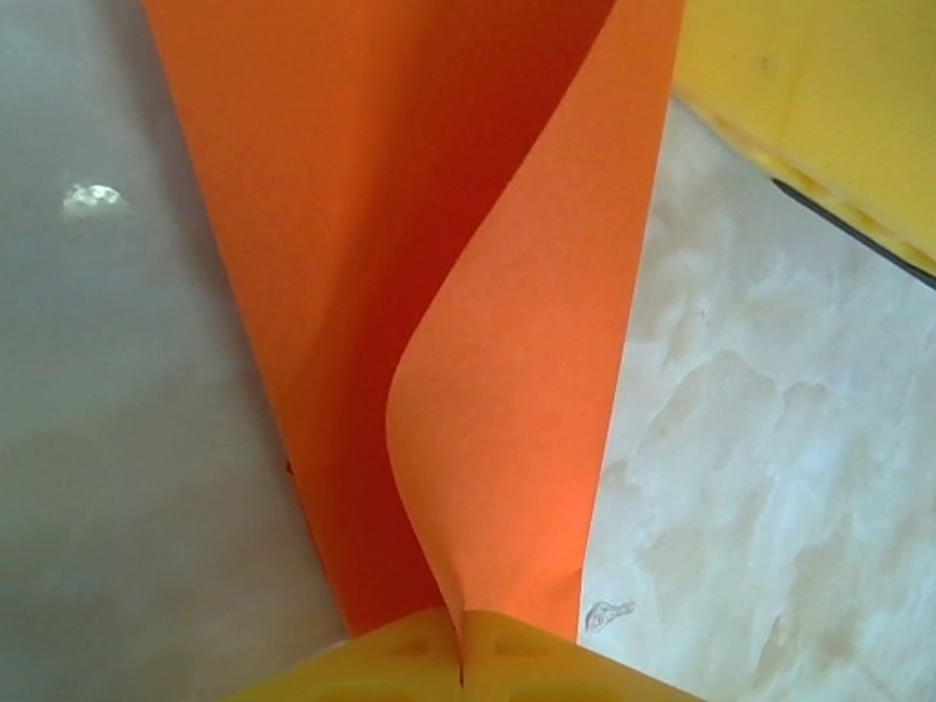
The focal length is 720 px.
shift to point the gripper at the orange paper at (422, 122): left by 0 cm, then up by 6 cm
